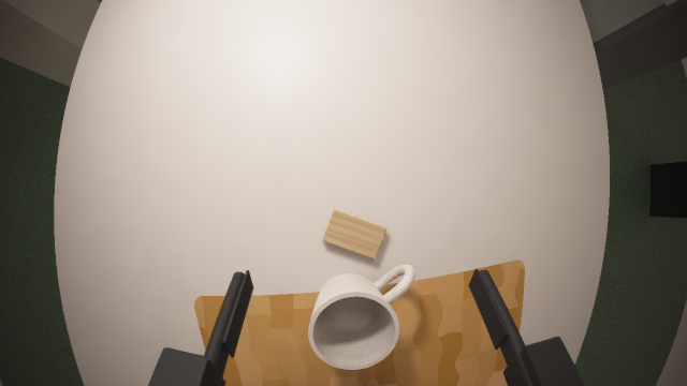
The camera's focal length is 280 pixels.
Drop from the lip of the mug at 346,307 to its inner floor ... 0.065 meters
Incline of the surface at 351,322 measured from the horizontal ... 0 degrees
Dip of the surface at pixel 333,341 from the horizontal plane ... 86 degrees
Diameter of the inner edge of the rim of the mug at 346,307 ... 0.068 meters
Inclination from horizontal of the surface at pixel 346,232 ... 0 degrees
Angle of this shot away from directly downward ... 3 degrees
